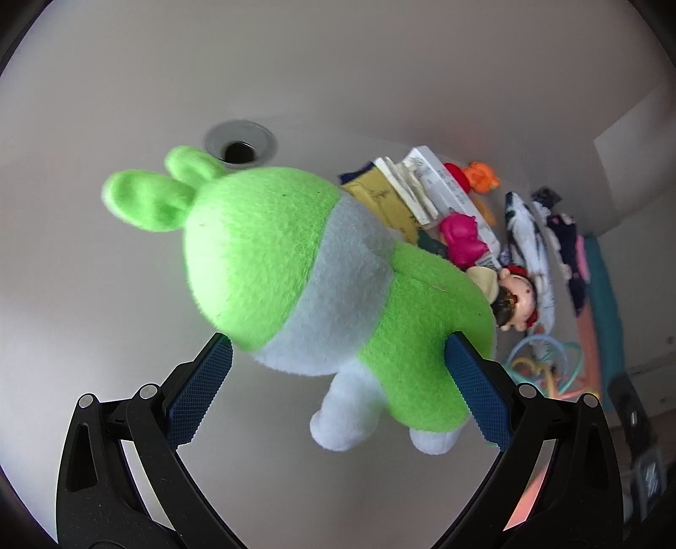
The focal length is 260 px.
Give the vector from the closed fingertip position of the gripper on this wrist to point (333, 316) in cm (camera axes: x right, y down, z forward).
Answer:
(-0.2, -1.7, -3.0)

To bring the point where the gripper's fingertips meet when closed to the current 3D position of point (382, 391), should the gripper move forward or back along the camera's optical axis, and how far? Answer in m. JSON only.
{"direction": "back", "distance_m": 0.022}

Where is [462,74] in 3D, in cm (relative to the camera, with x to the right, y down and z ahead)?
(13.2, -21.2, 19.8)

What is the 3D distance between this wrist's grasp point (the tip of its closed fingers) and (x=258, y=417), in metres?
0.084

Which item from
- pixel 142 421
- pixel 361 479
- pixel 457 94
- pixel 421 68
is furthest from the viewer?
pixel 457 94

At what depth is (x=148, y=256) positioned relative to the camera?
0.155m

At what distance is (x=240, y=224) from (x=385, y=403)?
0.102 meters

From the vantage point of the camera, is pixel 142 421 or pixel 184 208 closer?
pixel 142 421

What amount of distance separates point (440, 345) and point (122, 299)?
0.204 m

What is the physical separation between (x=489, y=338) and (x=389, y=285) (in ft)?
0.208

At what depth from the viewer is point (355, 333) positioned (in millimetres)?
105

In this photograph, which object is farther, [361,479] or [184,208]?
[361,479]

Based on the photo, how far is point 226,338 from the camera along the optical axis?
0.344ft

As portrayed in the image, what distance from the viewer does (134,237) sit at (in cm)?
15.4

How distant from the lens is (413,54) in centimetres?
17.6

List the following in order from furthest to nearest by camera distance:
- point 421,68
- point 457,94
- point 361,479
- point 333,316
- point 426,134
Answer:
point 426,134, point 457,94, point 421,68, point 361,479, point 333,316

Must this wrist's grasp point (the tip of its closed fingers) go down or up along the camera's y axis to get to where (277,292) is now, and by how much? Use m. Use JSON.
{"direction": "up", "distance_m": 0.027}

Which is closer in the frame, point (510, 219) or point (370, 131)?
point (510, 219)

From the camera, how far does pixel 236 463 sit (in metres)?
0.127

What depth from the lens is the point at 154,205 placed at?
101mm

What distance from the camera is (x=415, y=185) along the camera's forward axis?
25.4 centimetres

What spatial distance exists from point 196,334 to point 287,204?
113 mm

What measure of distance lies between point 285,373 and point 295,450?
57mm

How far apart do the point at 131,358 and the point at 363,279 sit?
0.524ft

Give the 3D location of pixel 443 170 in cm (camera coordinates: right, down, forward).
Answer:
(12.2, -11.9, 27.5)

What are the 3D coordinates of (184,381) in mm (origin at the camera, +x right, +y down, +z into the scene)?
(-54, 38, 73)

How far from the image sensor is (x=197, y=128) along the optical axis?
20.4cm
